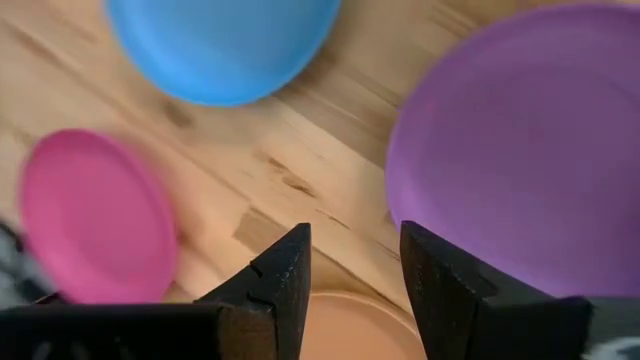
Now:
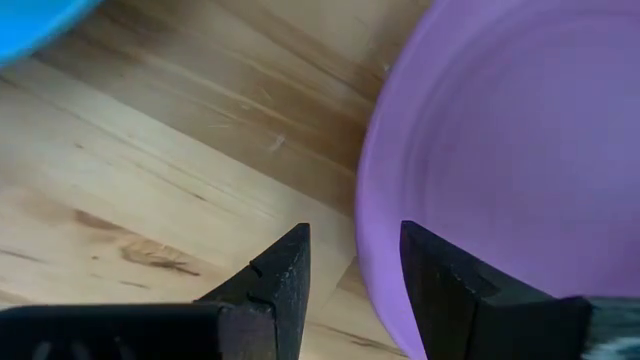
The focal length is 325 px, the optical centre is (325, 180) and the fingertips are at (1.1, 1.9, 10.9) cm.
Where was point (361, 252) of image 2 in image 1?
[390, 206]
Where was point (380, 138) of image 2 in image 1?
[404, 126]
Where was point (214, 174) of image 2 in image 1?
[329, 147]
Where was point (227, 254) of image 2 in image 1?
[327, 188]
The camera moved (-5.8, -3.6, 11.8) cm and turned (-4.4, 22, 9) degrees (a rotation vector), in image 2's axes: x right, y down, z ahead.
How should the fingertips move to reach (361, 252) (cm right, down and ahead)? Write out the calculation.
Match in image 1: (390, 206)
Lens distortion: small
Without the rotation = (390, 206) rotated by (4.4, -22, -9) degrees = (265, 180)
Parallax in x = 265 - 361 = -96 px
Pixels from centre = 265 - 325 = -60 px
Depth = (focal length * move right - pixels from centre * move ahead) / parallax = (325 * (-5.8) - (-60) * 11.8) / (-96) = (-1885 - (-708)) / (-96) = -1177 / (-96) = 12.3 cm
Right of the camera = (x - centre x) * depth / focal length = (361 - 325) * 12.3 / 325 = 1.4 cm
Down from the camera = (y - centre y) * depth / focal length = (252 - 180) * 12.3 / 325 = 2.7 cm
Offset = (right, down, depth) - fingertips = (1.4, 2.7, 12.3) - (1.1, 1.9, 10.9) = (0.3, 0.8, 1.4) cm
Between the fingers? maybe
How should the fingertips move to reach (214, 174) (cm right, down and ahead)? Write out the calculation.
Match in image 1: (329, 147)
Lens distortion: small
Without the rotation = (329, 147) rotated by (4.4, -22, -9) degrees = (190, 128)
Parallax in y = 128 - 174 = -46 px
Pixels from centre = 128 - 180 = -52 px
Depth = (focal length * move down - pixels from centre * move ahead) / parallax = (325 * (-3.6) - (-52) * 11.8) / (-46) = (-1170 - (-613.6)) / (-46) = -556.4 / (-46) = 12.1 cm
Right of the camera = (x - centre x) * depth / focal length = (214 - 325) * 12.1 / 325 = -4.1 cm
Down from the camera = (y - centre y) * depth / focal length = (174 - 180) * 12.1 / 325 = -0.2 cm
Offset = (right, down, depth) - fingertips = (-4.1, -0.2, 12.1) - (1.1, 1.9, 10.9) = (-5.2, -2.1, 1.2) cm
Between the fingers? no
